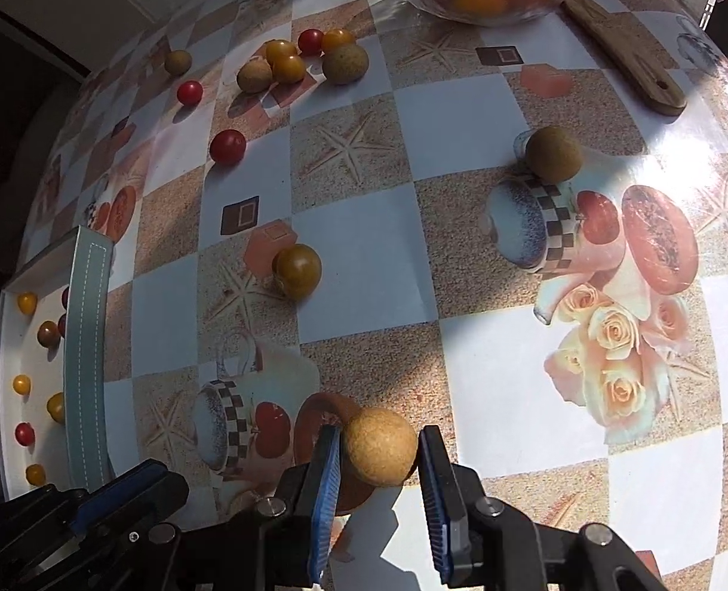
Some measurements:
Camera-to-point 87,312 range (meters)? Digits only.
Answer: 0.20
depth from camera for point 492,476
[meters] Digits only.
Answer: 0.12
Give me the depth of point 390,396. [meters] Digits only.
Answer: 0.15
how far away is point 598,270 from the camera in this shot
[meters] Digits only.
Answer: 0.13
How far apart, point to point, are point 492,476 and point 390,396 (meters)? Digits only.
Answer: 0.05
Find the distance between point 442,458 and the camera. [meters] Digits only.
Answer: 0.09
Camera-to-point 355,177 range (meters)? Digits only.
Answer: 0.18
